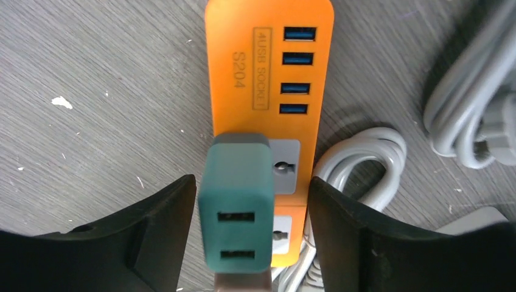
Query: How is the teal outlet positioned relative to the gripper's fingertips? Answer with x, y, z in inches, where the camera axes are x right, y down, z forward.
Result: (-0.1, -0.2, -2.1)
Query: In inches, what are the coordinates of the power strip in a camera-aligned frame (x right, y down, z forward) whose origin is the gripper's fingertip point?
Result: (0.3, -2.4, -2.0)
